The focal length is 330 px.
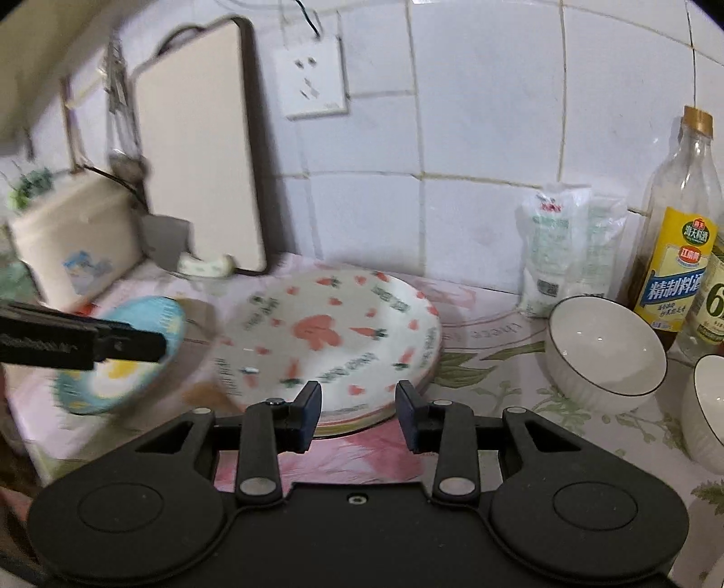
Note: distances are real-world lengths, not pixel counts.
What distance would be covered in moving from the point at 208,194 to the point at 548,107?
441 mm

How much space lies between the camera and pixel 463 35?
0.231 m

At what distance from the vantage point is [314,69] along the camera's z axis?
0.306 metres

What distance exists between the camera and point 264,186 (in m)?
0.442

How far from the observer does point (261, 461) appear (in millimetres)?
66

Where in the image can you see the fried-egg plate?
(126, 366)

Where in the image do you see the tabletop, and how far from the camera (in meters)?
[498, 362], 0.295 meters

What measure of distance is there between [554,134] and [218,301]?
0.443 meters

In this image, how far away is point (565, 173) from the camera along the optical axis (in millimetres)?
275

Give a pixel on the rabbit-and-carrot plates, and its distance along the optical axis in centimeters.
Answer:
(335, 339), 32.0 centimeters

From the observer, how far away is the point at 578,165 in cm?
26.3

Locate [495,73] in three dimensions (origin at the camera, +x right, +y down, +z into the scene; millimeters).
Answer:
(134, -233, 245)

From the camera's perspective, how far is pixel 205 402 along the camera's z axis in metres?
0.290

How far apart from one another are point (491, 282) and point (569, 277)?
0.111 meters

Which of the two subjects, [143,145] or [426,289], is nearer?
[426,289]

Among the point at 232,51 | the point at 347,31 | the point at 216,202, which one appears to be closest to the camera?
the point at 347,31

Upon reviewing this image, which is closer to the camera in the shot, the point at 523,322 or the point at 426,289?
the point at 523,322

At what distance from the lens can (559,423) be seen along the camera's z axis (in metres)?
0.233

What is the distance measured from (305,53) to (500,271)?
34.6cm

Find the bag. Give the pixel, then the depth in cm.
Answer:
(566, 244), 28.3 cm

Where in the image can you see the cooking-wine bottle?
(679, 226)

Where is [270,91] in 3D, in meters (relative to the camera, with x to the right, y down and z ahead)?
(-0.108, -0.279, 0.345)
